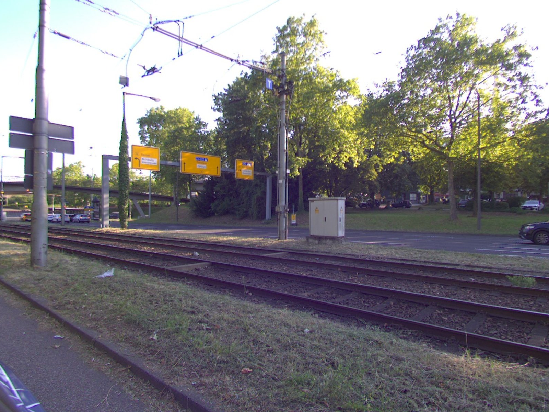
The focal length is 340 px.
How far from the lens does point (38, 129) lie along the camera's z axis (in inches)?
326

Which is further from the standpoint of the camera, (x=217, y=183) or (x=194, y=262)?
(x=217, y=183)

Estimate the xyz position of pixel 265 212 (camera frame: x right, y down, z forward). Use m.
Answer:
(-1.14, 0.82, 42.39)

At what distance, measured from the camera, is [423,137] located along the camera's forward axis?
30282mm

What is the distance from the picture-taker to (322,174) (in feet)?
164

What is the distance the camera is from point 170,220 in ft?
186

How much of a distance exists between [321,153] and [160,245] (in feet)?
94.4

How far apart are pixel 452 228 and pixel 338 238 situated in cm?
1791

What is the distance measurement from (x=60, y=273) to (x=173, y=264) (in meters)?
3.22

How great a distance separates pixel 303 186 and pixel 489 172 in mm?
21125

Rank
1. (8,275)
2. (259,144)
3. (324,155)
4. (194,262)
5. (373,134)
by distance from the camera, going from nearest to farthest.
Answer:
1. (8,275)
2. (194,262)
3. (373,134)
4. (324,155)
5. (259,144)

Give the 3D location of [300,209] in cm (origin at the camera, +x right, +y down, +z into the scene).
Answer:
(309, 40, 4035)

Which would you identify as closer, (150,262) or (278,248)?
(150,262)

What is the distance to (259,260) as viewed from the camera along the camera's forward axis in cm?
1072

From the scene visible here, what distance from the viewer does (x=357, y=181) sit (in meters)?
44.1

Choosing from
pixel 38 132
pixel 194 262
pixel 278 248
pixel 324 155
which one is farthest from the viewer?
pixel 324 155

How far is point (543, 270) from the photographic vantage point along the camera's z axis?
26.2 feet

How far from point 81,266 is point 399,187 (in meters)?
51.7

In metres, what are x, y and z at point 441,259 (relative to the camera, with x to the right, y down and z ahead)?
(4.78, 1.49, 9.76)

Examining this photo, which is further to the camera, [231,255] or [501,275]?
[231,255]

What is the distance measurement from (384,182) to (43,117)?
5146 centimetres

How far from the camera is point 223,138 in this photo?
48.0 metres

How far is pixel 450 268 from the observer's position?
8.50 m
